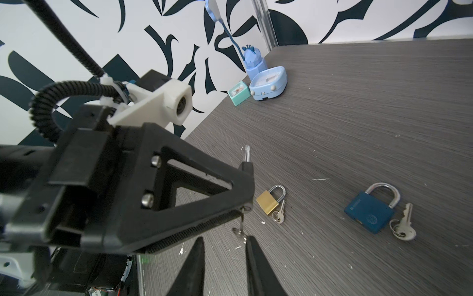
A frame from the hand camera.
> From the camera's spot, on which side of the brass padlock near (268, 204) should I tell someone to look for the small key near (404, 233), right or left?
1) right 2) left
1
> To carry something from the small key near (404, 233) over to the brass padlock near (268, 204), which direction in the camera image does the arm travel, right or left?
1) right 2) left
2
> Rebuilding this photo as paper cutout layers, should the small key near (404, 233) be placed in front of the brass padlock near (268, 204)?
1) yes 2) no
1
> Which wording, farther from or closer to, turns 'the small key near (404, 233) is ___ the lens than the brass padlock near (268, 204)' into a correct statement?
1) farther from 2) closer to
2
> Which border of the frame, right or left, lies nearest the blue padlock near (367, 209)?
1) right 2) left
1
